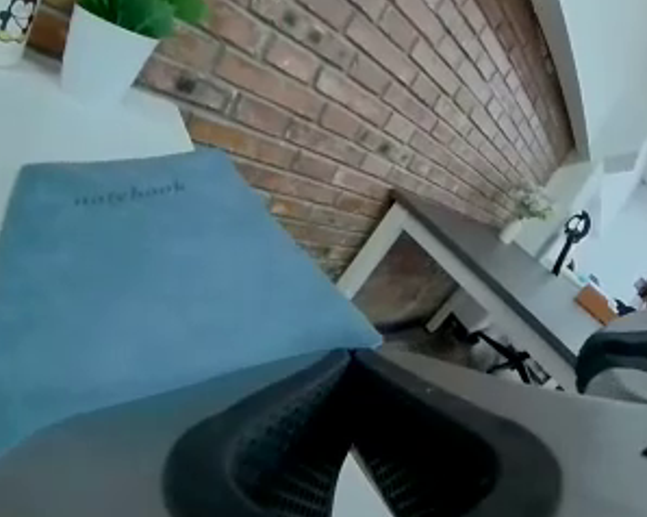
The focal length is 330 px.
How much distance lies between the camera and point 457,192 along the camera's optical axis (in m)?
1.184

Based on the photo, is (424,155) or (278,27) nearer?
(278,27)

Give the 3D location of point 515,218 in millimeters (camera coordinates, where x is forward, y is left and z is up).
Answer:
(1349, -878, 159)

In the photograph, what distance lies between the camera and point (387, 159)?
0.846 m

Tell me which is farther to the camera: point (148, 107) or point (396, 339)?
point (396, 339)

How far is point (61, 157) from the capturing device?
0.762 feet

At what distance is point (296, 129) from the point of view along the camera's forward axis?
0.637 metres

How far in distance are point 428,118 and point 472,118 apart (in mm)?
224

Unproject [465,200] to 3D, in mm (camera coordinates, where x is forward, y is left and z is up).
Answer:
(1274, -594, 228)

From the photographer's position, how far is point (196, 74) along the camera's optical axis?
1.523ft

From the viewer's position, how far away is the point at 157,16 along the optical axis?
275 mm

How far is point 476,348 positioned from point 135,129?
94.15 inches

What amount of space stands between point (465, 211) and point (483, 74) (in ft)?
2.152

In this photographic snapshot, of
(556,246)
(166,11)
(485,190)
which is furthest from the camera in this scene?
(556,246)

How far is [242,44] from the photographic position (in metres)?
0.463

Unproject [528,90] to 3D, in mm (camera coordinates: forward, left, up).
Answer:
(990, -781, 613)

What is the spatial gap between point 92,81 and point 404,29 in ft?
1.997

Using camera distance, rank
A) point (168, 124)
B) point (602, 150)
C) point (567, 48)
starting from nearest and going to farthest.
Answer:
point (168, 124)
point (567, 48)
point (602, 150)

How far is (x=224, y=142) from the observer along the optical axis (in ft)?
1.901

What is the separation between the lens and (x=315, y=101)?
2.002 feet

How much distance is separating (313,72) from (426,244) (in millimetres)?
536

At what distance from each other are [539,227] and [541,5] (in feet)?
4.863

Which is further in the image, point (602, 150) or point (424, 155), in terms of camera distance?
point (602, 150)
